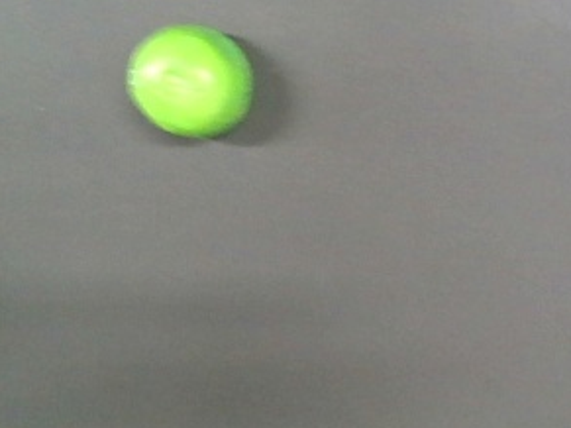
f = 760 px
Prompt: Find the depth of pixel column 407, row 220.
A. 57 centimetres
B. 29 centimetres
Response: A.

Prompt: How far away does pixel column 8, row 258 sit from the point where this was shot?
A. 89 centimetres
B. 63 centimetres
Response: B.

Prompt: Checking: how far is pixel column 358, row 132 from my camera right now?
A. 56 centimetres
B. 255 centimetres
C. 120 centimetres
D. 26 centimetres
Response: A.

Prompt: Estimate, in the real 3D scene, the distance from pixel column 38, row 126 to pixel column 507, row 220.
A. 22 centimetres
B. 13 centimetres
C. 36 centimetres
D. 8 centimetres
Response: C.

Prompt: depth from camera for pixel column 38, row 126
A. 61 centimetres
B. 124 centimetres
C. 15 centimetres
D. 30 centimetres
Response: A.

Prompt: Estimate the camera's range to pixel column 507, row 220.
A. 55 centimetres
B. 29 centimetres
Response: A.

